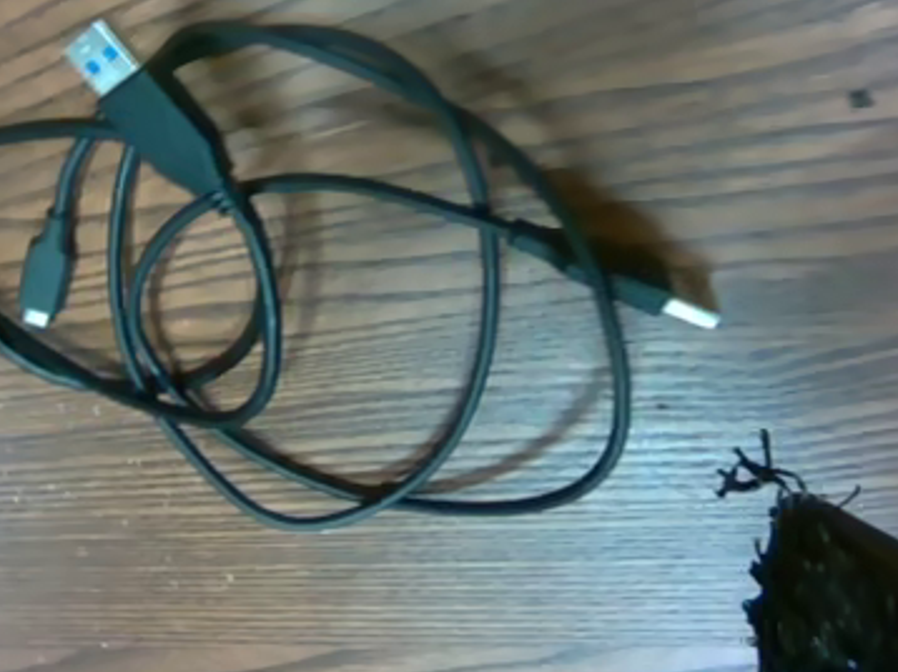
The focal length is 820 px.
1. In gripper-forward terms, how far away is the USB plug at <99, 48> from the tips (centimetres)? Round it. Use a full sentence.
The forward offset of the USB plug at <99, 48> from the gripper's fingertips along the approach axis is 9 cm.
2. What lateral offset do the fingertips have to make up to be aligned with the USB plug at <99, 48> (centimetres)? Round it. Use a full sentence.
For the fingers to line up with the USB plug at <99, 48>, the hand should shift 6 cm to the left.
